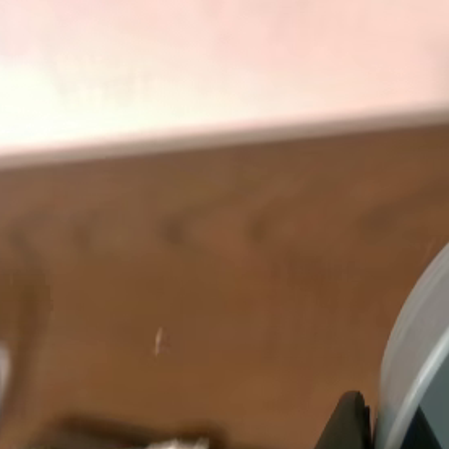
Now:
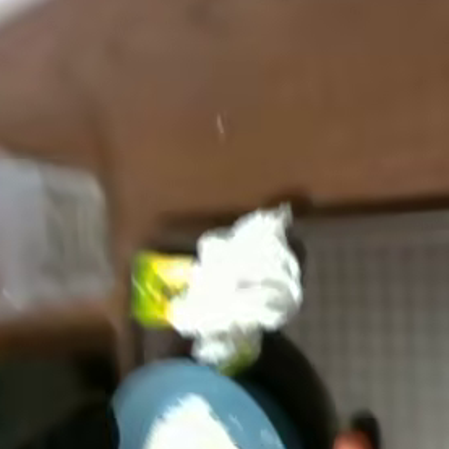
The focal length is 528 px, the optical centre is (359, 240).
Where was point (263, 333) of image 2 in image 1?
out of view
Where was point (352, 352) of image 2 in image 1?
out of view
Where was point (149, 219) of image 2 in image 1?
[52, 418]
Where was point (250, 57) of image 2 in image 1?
[206, 285]
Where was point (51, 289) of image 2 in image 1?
out of view
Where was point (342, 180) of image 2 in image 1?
[264, 430]
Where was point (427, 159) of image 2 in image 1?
hidden
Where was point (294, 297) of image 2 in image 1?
out of view
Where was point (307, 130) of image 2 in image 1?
[241, 370]
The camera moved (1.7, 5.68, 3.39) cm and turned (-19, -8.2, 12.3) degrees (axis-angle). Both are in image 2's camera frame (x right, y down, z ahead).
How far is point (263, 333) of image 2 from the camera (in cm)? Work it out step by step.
In image 1: out of view, so can't triangulate
Depth by eye ≈ 42.5 cm
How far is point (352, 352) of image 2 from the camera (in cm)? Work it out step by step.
In image 1: out of view, so can't triangulate
Depth by eye ≈ 38.9 cm
